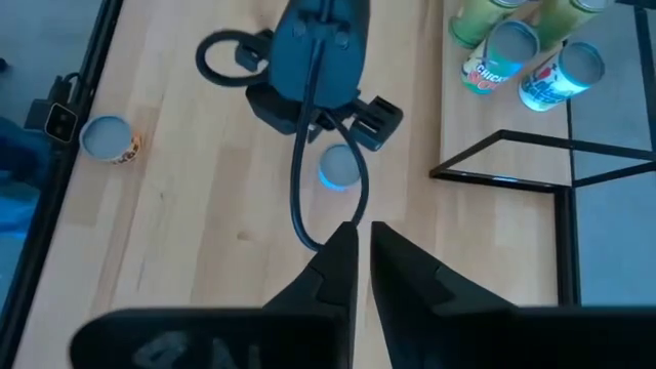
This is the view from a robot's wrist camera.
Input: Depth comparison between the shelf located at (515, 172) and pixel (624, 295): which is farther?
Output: pixel (624, 295)
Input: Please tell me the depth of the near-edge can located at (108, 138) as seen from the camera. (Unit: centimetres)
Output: 44.1
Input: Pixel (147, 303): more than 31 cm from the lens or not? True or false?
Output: true
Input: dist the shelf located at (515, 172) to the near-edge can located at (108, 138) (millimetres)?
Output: 568
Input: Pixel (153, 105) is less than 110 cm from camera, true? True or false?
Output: true
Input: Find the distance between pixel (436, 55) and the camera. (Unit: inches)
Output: 21.9
